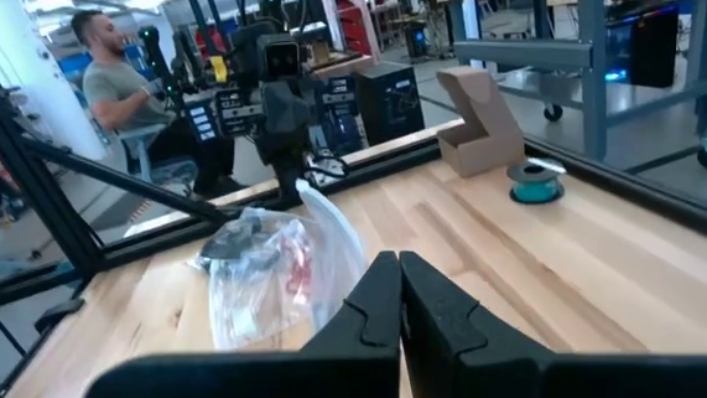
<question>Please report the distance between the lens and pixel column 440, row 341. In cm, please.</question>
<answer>It's roughly 7.0 centimeters from the lens.</answer>
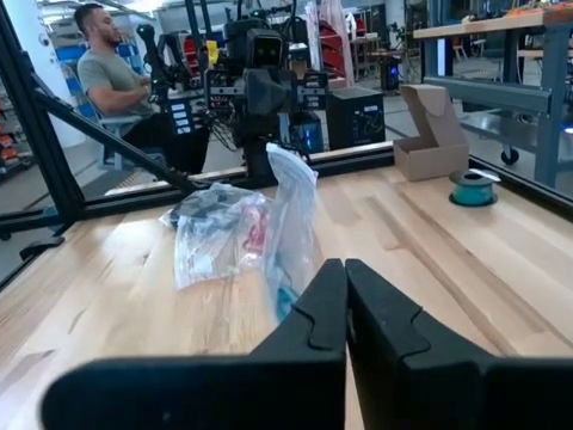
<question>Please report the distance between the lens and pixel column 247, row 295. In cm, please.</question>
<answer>It's roughly 42.3 centimeters from the lens.</answer>
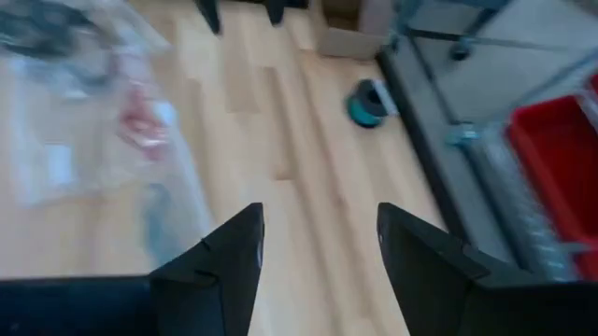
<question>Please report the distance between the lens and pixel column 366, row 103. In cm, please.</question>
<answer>It's roughly 43.7 centimeters from the lens.</answer>
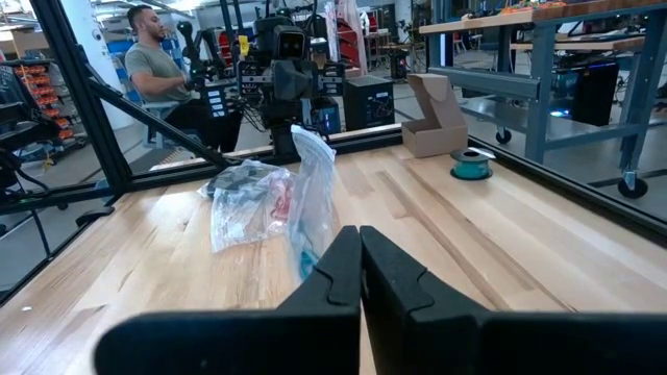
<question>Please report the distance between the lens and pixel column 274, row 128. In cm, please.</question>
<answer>It's roughly 72.0 centimeters from the lens.</answer>
